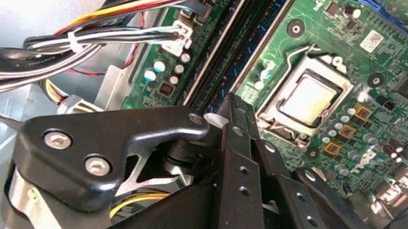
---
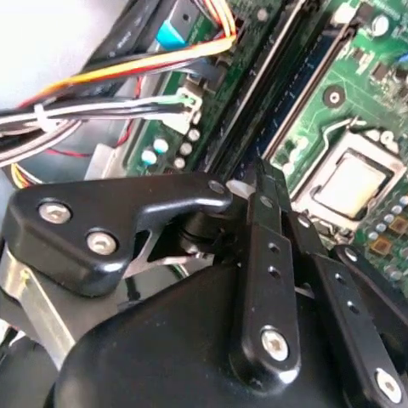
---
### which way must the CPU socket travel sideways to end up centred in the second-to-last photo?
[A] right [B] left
[B]

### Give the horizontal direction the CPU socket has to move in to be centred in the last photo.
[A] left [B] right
[A]

